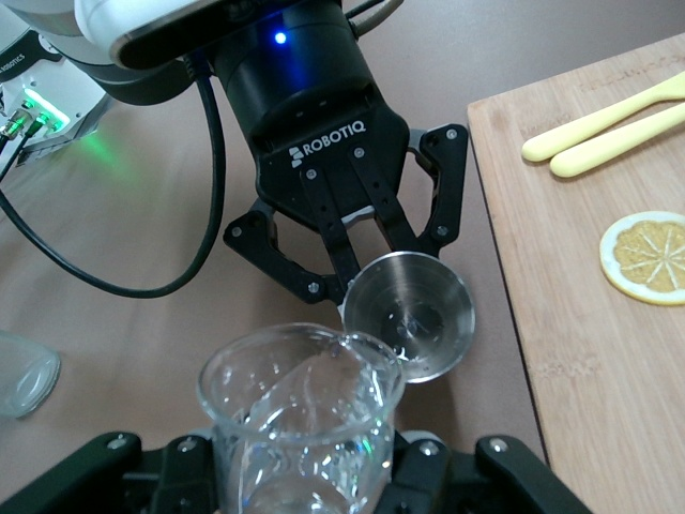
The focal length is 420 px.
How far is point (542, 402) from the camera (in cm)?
21.7
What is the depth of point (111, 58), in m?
0.15
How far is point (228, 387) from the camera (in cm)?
13.9
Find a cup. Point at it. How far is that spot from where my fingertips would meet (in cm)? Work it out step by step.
Where the fingertips would meet: at (317, 409), depth: about 16.4 cm
Cup: at (412, 315), depth: about 18.0 cm
Forward = object depth - fingertip depth = 18.0 - 16.4 = 1.6 cm
Right of the fingertips: about 4.0 cm
Down from the fingertips: about -3.5 cm
Distance = sqrt(forward^2 + right^2 + down^2) = sqrt(1.6^2 + 4.0^2 + (-3.5)^2) = 5.6 cm
